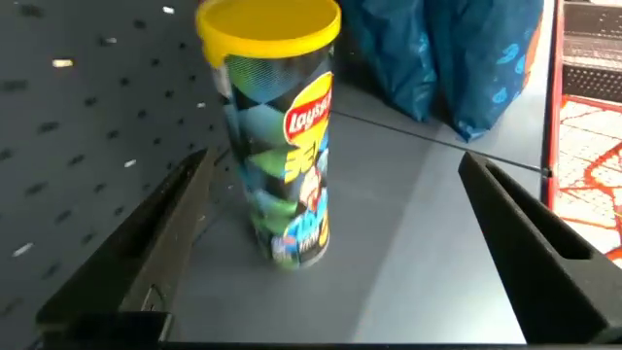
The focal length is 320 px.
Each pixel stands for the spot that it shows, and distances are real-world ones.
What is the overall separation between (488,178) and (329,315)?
0.559ft

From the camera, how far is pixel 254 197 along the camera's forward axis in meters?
0.22

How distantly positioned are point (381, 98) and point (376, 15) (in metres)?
0.10

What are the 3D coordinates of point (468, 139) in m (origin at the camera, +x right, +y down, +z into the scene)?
(0.187, -0.047, 0.368)

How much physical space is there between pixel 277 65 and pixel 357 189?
0.19 m

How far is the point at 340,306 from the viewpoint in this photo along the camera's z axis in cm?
23.9

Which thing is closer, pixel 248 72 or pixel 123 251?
pixel 123 251

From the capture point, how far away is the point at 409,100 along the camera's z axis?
0.39m

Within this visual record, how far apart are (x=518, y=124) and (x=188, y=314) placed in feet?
1.38

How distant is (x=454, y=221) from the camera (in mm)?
293

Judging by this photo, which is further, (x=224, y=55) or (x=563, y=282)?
(x=224, y=55)

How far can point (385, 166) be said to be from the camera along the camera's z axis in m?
0.34

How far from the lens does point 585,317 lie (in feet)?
0.22

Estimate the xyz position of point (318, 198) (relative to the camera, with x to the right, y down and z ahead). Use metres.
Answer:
(0.006, 0.014, 0.229)

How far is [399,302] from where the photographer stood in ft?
0.79

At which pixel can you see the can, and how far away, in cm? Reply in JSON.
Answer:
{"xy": [277, 146], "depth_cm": 17.7}

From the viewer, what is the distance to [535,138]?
376 mm

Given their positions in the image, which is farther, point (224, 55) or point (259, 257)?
point (259, 257)
